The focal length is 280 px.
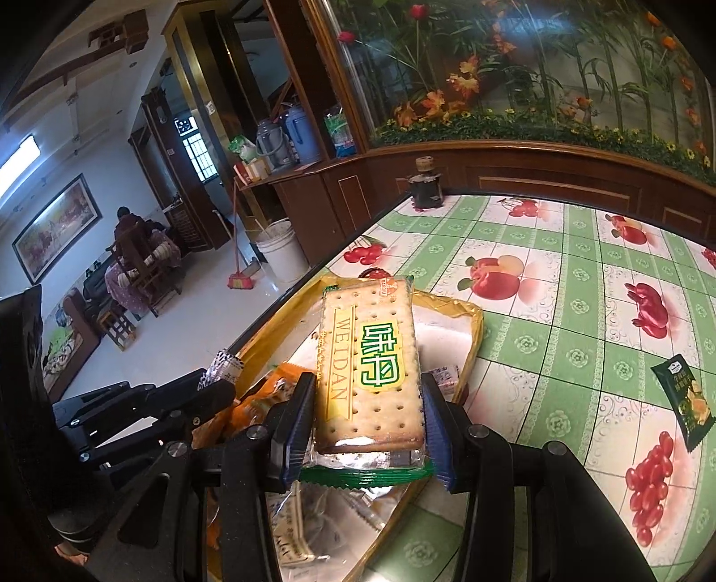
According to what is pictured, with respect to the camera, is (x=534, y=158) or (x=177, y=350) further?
(x=177, y=350)

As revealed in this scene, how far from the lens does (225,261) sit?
9.038 feet

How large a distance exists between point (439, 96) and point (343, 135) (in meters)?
0.536

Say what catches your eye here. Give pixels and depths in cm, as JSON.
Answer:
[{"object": "cracker pack", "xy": [369, 362], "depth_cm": 11.6}]

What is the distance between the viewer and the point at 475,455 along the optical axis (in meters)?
0.068

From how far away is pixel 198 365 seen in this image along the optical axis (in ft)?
5.106

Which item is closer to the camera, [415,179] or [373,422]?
[373,422]

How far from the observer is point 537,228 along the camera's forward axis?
34.2cm

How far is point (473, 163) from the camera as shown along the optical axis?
0.965 metres

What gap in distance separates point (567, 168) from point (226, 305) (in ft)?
7.608

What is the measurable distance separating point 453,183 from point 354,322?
116.8 centimetres

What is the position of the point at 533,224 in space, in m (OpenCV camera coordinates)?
(0.257, -0.129, 0.352)

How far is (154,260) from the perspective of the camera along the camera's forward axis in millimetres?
2295

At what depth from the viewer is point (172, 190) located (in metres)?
3.307

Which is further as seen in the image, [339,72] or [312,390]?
[339,72]

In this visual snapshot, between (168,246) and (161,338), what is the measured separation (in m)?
1.154

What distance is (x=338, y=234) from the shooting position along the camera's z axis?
4.917 feet

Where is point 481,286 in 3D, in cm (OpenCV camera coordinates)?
(13.1, -2.5, 29.1)
